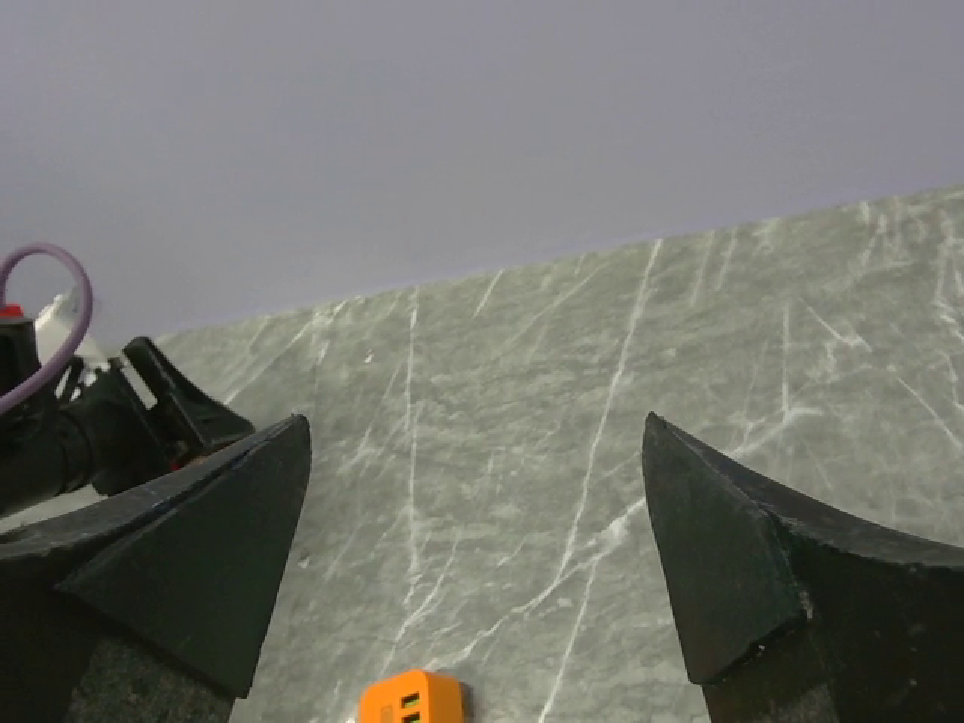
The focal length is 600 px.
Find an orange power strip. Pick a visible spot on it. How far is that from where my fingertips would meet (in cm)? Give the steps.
Where the fingertips would meet: at (471, 432), depth ≈ 14.9 cm
Orange power strip: at (416, 696), depth ≈ 31.8 cm
Forward = object depth - fingertip depth = 31.8 - 14.9 = 16.9 cm
Right of the fingertips ≈ -3.6 cm
Down from the fingertips ≈ 16.4 cm
Straight-line distance = sqrt(forward^2 + right^2 + down^2) = sqrt(16.9^2 + (-3.6)^2 + 16.4^2) = 23.8 cm
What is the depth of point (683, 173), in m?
0.480
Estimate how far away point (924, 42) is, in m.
0.386
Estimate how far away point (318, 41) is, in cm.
43.3
